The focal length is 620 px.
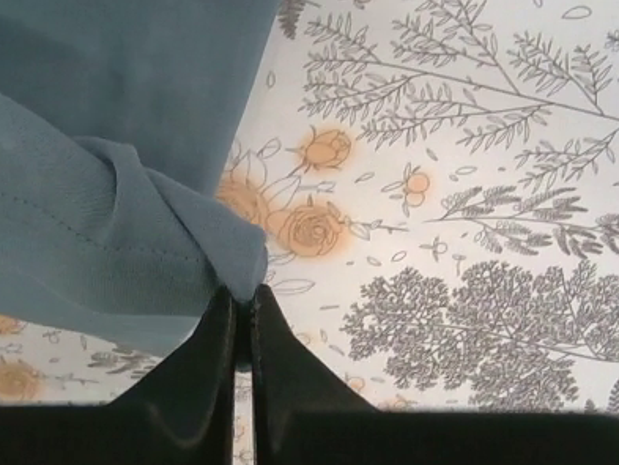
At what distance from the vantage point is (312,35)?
9.62 inches

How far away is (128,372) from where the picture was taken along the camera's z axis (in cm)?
30.9

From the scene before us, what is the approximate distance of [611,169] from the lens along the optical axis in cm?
29.1

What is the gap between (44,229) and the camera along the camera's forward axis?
0.490 feet

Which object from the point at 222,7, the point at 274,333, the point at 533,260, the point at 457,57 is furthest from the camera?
the point at 533,260

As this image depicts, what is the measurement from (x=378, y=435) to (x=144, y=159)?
0.23 m

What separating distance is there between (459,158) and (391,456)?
0.842 ft

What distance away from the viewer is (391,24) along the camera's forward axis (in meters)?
0.25

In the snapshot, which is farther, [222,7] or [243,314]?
[222,7]

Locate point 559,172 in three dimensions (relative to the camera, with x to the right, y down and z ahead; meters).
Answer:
(0.112, -0.027, 0.288)

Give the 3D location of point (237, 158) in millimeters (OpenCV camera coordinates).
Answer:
(-31, -32, 264)

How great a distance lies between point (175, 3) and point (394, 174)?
118mm

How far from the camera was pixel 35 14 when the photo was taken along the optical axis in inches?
8.63

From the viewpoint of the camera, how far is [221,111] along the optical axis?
24.6 centimetres

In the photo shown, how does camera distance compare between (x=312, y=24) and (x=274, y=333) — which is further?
(x=312, y=24)

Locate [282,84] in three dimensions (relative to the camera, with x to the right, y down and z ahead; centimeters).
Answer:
(-1.1, -6.1, 25.2)

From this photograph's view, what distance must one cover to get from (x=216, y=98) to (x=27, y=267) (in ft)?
0.37

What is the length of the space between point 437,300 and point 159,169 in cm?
15.1

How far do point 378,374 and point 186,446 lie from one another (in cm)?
29.8

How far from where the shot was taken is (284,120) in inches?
10.21

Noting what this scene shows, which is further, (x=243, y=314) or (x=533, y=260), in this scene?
(x=533, y=260)

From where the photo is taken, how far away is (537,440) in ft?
0.11

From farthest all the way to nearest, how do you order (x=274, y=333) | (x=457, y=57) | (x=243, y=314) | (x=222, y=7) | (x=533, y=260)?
(x=533, y=260)
(x=457, y=57)
(x=222, y=7)
(x=243, y=314)
(x=274, y=333)
